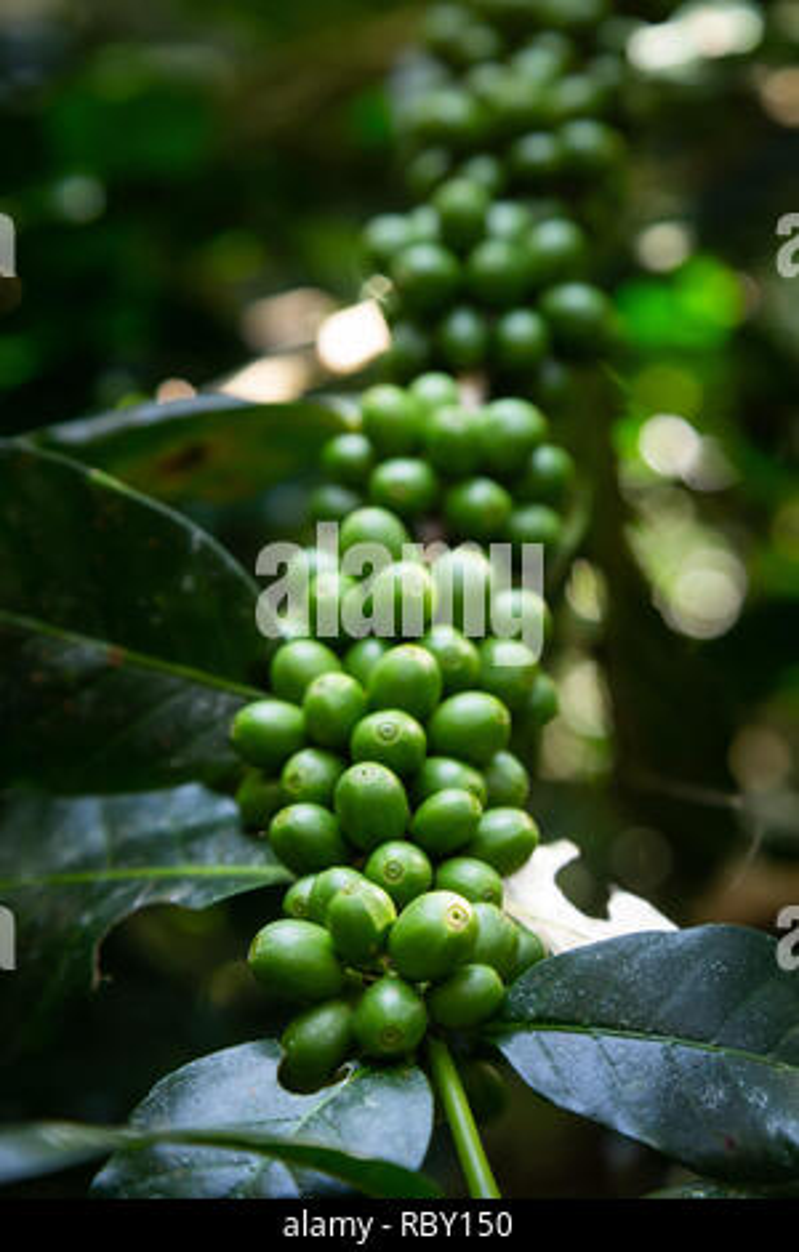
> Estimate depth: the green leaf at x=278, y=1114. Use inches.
10.4 inches.
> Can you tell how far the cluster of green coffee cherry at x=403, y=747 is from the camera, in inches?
11.4 inches.
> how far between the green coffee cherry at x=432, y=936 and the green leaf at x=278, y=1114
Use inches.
1.4 inches.
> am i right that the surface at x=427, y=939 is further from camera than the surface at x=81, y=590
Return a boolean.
False
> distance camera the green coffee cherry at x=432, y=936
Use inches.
10.4 inches.
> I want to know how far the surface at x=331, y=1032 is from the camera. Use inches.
10.6 inches.
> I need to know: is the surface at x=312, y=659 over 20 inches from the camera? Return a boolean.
False
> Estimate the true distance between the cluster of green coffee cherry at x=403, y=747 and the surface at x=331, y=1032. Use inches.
1.9 inches.
